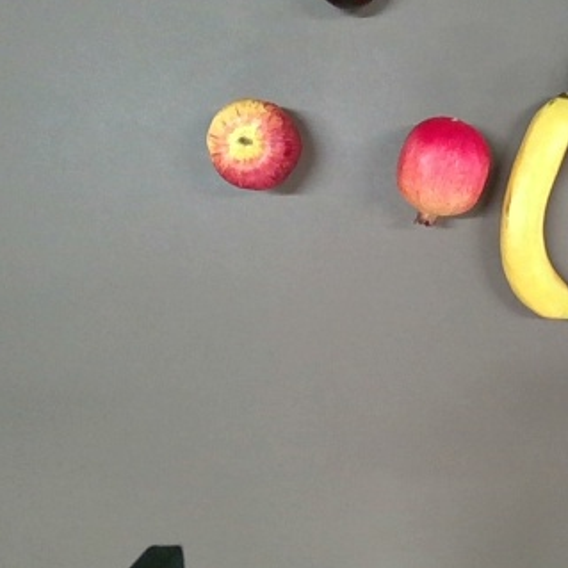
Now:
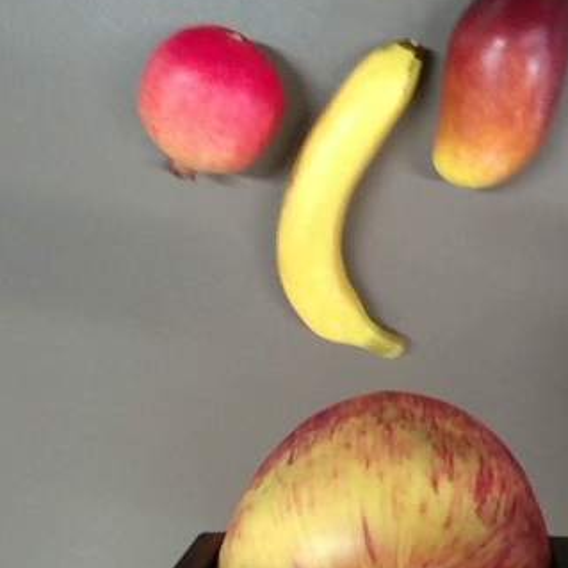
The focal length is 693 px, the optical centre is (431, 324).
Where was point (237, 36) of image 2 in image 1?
[454, 119]
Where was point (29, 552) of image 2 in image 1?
[342, 553]
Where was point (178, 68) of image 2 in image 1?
[429, 147]
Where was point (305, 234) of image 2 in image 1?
[523, 242]
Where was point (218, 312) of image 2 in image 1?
[458, 323]
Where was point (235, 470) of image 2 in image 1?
[492, 445]
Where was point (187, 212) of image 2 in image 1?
[425, 255]
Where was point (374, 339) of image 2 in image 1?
out of view
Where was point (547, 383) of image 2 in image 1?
out of view
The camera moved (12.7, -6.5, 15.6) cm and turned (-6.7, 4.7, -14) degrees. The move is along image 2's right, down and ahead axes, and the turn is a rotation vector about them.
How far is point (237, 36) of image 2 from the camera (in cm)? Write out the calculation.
In image 1: (454, 119)
Lens distortion: small
With the camera's turn undone = (454, 119) rotated by (6.7, -4.7, 14) degrees = (458, 34)
Parallax in x = 458 − 237 = 221 px
Pixels from centre = 458 − 431 = 27 px
Depth = (focal length × move right − pixels from centre × move ahead) ÷ parallax = (693 × 12.7 − 27 × 15.6) ÷ 221 = (8801.1 − 421.2) ÷ 221 = 8379.9 ÷ 221 = 37.9 cm
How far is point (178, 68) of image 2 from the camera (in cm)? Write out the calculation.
In image 1: (429, 147)
Lens distortion: small
With the camera's turn undone = (429, 147) rotated by (6.7, -4.7, 14) degrees = (426, 56)
Parallax in x = 426 − 178 = 248 px
Pixels from centre = 426 − 431 = -5 px
Depth = (focal length × move right − pixels from centre × move ahead) ÷ parallax = (693 × 12.7 − (-5) × 15.6) ÷ 248 = (8801.1 − (-78)) ÷ 248 = 8879.1 ÷ 248 = 35.8 cm
